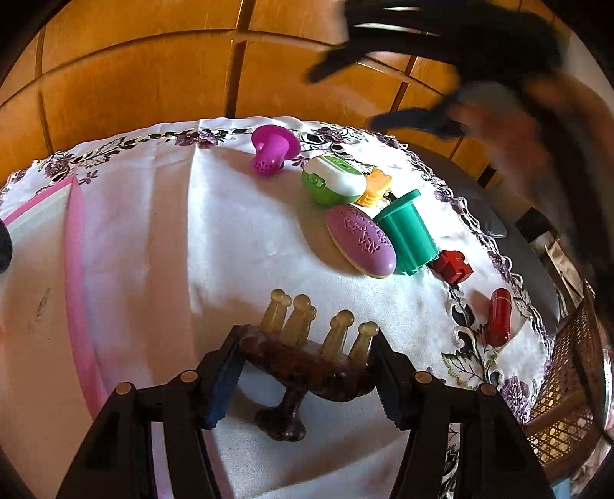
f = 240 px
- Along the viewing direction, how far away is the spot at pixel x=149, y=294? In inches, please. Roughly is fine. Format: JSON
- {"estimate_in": 5}
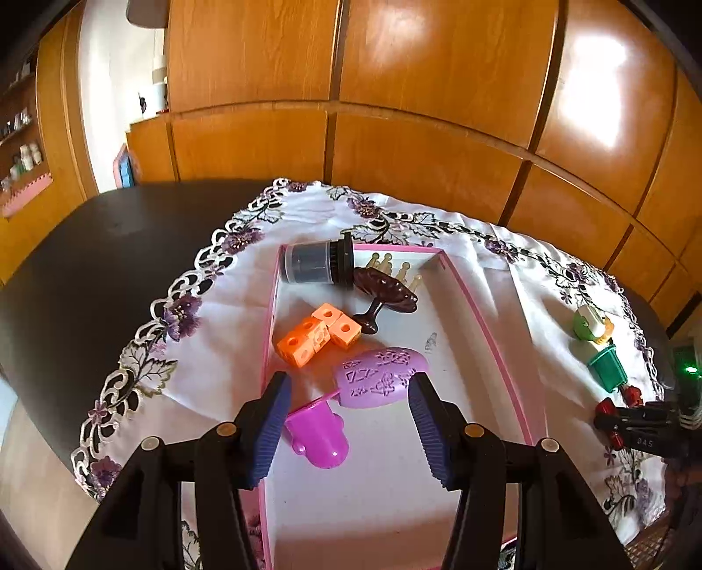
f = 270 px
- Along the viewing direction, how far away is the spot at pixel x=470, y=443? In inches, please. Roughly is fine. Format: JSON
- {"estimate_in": 3}
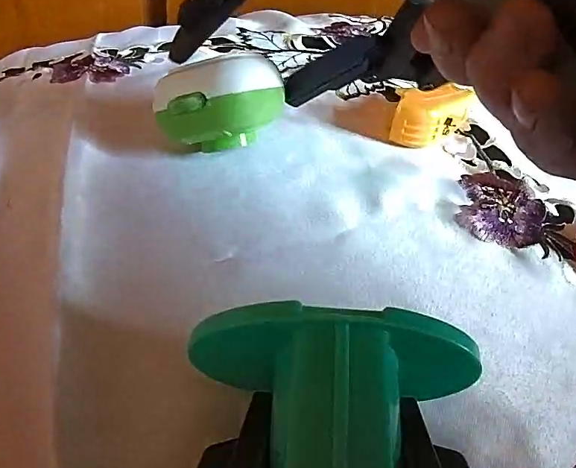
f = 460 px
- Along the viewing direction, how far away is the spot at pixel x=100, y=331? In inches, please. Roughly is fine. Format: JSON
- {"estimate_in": 5}
